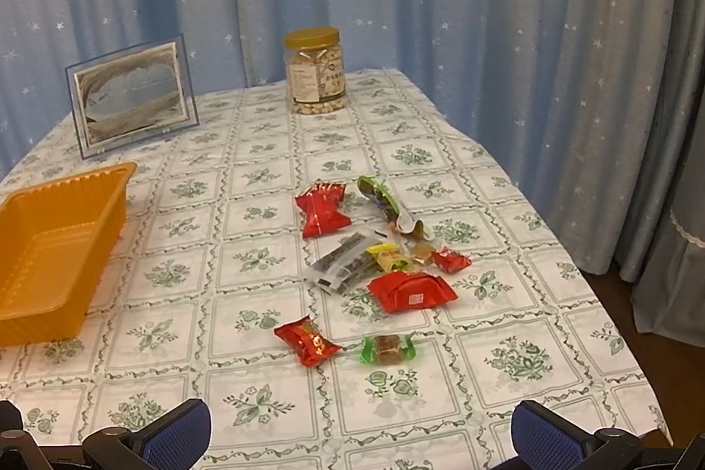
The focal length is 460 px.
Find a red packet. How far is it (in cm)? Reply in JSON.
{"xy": [312, 349], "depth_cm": 35.7}
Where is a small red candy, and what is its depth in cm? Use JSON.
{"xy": [449, 260], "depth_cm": 41.6}
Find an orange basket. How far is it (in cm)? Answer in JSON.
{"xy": [24, 282], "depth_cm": 45.9}
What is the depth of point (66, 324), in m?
0.368
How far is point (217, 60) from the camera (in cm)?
86.3
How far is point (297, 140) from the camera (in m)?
0.660
